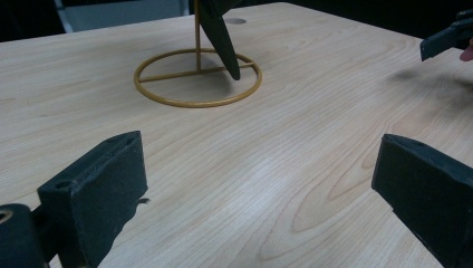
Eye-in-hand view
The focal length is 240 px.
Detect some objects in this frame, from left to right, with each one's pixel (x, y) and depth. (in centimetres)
- dark green object: [211, 11], 24.8 cm
- dark green object: [431, 191], 7.3 cm

